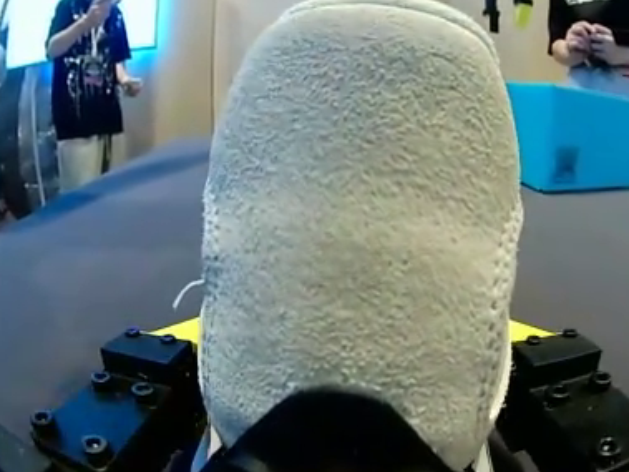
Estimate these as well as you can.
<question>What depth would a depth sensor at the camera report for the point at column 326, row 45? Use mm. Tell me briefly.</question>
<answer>61 mm from the camera.</answer>
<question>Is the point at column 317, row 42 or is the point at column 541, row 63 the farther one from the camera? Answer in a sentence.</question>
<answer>The point at column 541, row 63 sits farther back.</answer>
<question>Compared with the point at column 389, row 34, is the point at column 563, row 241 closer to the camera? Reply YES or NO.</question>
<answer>NO</answer>
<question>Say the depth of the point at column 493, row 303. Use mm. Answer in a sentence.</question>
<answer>It's about 60 mm away.</answer>
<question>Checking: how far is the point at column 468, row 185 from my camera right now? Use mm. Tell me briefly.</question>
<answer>Maybe 61 mm.</answer>
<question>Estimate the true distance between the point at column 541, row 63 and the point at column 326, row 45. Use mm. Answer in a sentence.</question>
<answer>My estimate is 2081 mm.</answer>
